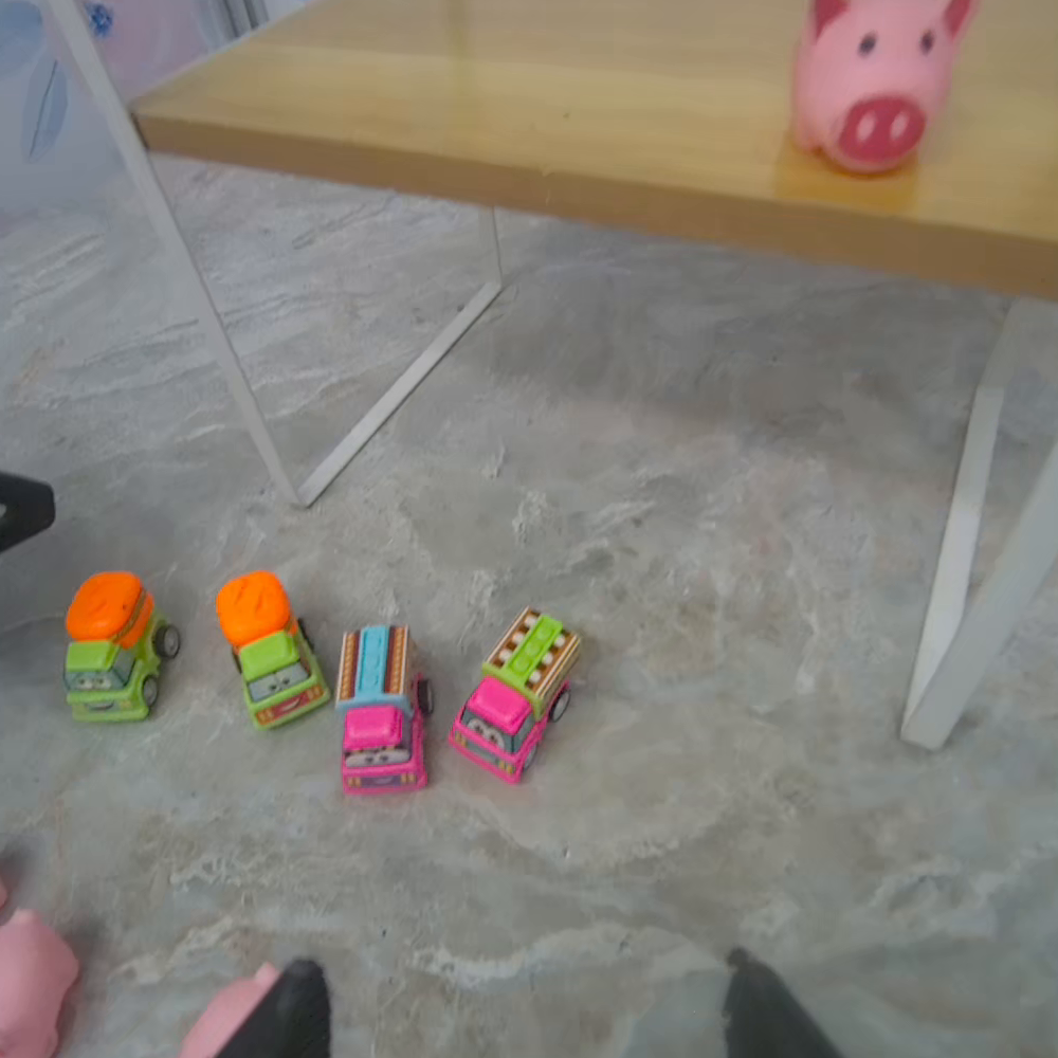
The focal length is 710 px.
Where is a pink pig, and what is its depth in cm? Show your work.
Position in the image: (879, 42)
Endpoints: (802, 34), (950, 83)
Apparent size = √((950 - 802)² + (83 - 34)²) = 156 px
Physical size ≈ 3.1 cm
Distance from the camera = focal length · physical size / apparent size = 710 · 3.1 / 156 = 14.1 cm
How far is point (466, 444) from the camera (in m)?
0.370
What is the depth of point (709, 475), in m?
0.341
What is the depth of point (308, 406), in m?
0.402
